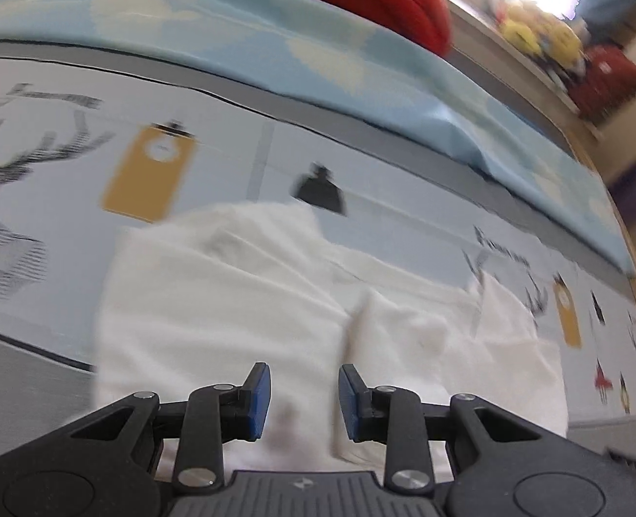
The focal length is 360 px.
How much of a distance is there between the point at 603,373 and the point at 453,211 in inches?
16.47

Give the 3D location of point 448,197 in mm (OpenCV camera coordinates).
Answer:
(185, -88, 489)

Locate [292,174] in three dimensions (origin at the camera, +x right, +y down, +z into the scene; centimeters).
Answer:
(-2.7, -8.9, 37.9)

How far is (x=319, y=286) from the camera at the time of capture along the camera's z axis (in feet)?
1.025

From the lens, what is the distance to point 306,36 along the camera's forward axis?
0.520m

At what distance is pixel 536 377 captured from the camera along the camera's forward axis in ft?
1.128

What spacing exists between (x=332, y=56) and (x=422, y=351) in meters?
0.453

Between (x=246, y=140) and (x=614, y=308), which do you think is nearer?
(x=246, y=140)

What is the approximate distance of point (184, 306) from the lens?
256mm

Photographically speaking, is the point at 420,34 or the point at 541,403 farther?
the point at 420,34

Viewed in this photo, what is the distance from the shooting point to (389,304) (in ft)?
1.013

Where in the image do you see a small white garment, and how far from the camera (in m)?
[228, 308], 0.267 m

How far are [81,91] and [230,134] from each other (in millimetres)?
189

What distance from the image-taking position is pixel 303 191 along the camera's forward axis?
0.373m

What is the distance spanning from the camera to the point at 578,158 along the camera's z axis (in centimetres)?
108.5

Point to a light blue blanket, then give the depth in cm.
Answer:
(266, 44), 46.2 cm

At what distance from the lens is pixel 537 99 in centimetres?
111.0

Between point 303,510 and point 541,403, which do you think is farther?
point 541,403

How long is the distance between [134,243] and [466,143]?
1.670ft
